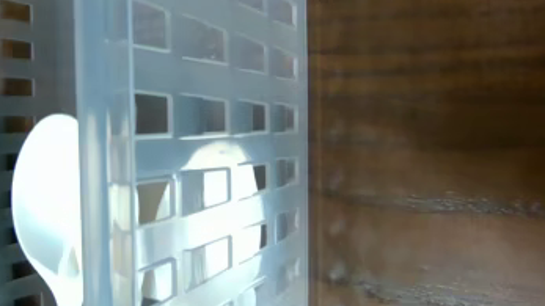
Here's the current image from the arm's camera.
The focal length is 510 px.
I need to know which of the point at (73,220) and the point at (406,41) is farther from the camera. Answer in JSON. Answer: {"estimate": "point at (73,220)"}
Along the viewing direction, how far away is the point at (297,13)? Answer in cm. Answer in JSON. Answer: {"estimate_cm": 14.6}
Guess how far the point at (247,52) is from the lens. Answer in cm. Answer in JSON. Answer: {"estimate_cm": 13.7}
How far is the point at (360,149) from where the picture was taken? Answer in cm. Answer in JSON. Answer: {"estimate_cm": 14.3}
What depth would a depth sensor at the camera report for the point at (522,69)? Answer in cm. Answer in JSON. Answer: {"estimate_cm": 12.5}
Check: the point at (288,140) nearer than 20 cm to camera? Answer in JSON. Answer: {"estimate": true}
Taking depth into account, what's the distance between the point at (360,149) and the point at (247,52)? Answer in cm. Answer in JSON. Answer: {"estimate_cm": 4.1}
